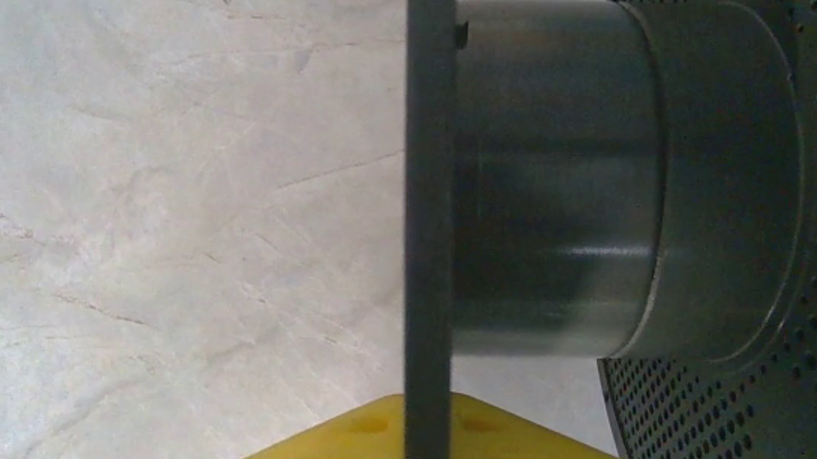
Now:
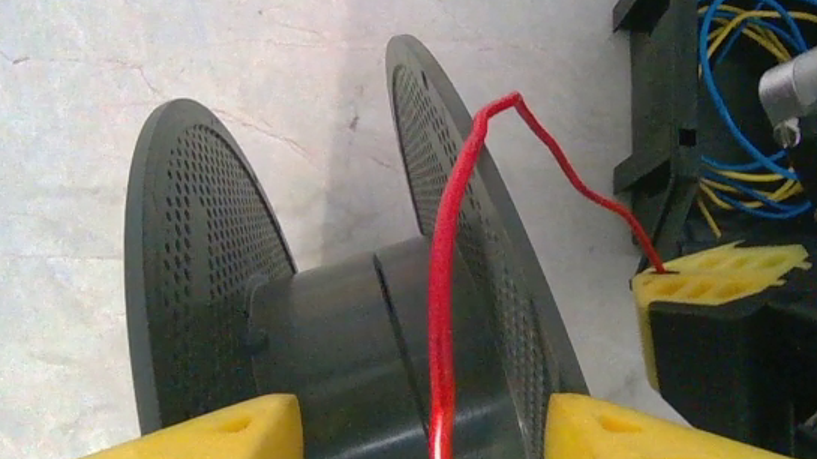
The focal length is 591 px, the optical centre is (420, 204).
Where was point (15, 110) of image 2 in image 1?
out of view
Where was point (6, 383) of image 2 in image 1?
[47, 136]
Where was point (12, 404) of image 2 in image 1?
[57, 160]
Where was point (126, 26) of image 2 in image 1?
out of view
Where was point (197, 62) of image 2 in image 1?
out of view
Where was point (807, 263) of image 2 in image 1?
out of view
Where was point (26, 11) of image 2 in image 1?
out of view
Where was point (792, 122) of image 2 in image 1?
moved
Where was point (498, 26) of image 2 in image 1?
out of view
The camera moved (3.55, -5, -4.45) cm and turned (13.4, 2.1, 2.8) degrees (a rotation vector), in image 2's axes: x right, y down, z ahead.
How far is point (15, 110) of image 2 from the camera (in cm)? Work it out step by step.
Match in image 1: out of view, so can't triangulate
Depth by eye ≈ 30.7 cm
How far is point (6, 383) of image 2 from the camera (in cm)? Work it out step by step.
Match in image 1: (47, 136)
Lens distortion: small
Without the rotation = (47, 136) rotated by (-13.4, -2.1, -2.8) degrees = (15, 294)
Parallax in y = 294 − 383 = -89 px
Pixels from centre = 294 − 204 = 90 px
Depth = (focal length × move down − pixels from centre × move ahead) / parallax = (591 × (-5) − 90 × (-4.45)) / (-89) = (-2955 − (-400.5)) / (-89) = -2554.5 / (-89) = 28.7 cm
